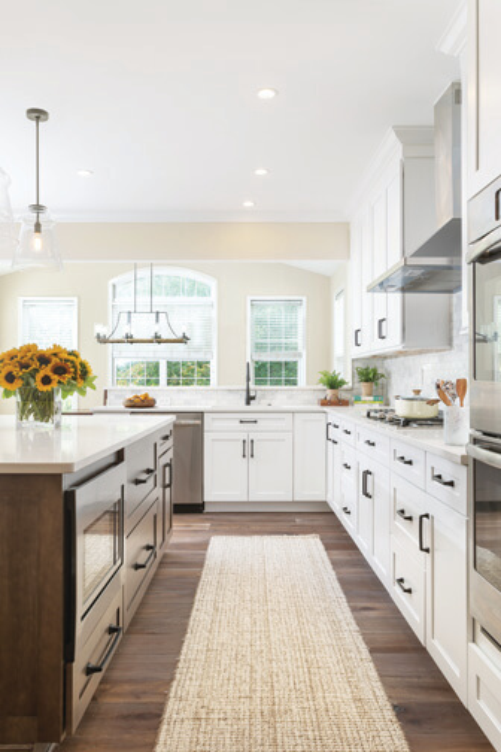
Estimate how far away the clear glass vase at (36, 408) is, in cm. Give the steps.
Edge pixels: (15, 408), (62, 408)
Real span across the view ≈ 20.5 cm
Span in pixels = 62 - 15 = 47 px
Focal length ≈ 540 px
Distance from the camera = focal length · real span / span in pixels = 540 · 20.5 / 47 = 235.5 cm
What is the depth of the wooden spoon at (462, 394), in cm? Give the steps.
Edge pixels: (461, 378), (461, 407)
Real span across the view ≈ 11.3 cm
Span in pixels = 407 - 378 = 29 px
Distance from the camera = focal length · real span / span in pixels = 540 · 11.3 / 29 = 210.4 cm
